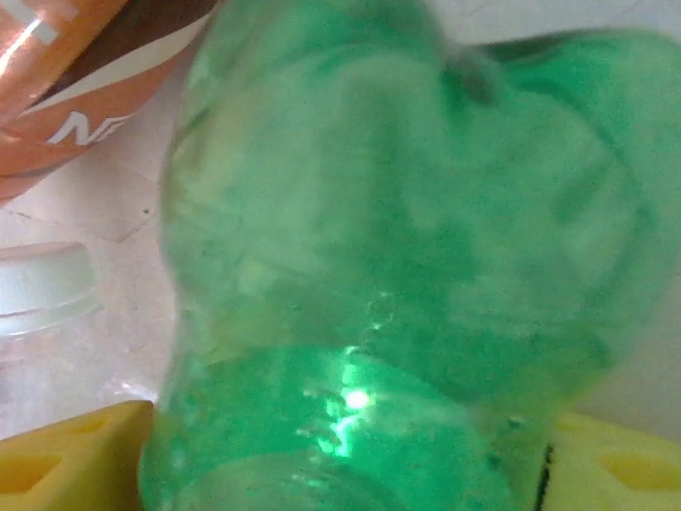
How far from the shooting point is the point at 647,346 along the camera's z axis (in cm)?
8.2

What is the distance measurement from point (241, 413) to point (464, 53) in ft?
0.23

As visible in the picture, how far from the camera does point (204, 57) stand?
0.11m

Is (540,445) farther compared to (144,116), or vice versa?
(144,116)

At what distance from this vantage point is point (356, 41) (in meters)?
0.08

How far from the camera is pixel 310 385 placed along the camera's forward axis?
0.196ft

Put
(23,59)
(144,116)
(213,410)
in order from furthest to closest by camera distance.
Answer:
1. (144,116)
2. (23,59)
3. (213,410)

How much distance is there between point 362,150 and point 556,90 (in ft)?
0.11

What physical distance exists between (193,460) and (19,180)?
0.302 feet

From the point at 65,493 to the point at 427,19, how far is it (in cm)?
9.5

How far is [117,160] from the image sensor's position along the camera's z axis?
0.468 ft

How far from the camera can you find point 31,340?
0.11m

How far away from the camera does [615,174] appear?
7.3cm

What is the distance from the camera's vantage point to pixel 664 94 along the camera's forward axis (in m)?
0.07

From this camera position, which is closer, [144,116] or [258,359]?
[258,359]

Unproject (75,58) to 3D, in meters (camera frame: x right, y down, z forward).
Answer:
(-0.049, -0.037, 0.085)

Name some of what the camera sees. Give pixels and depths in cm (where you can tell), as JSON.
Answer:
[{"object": "white-capped clear bottle", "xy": [22, 293]}, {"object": "green bottle", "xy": [407, 257], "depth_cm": 7.0}, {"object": "brown-wrapped bottle", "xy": [46, 64], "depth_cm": 8.4}]

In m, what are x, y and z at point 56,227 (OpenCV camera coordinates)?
(-0.105, -0.010, 0.168)
